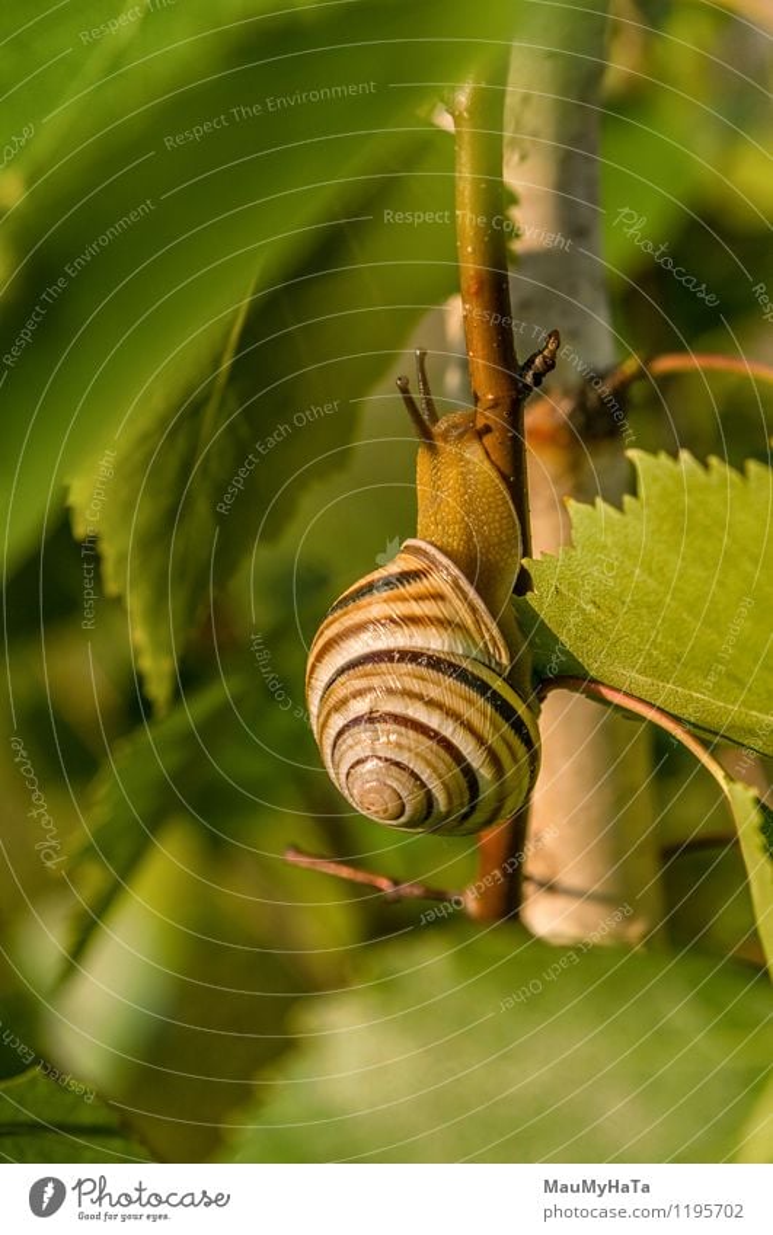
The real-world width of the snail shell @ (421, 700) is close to 2 cm.
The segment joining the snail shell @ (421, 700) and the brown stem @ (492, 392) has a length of 2 cm.
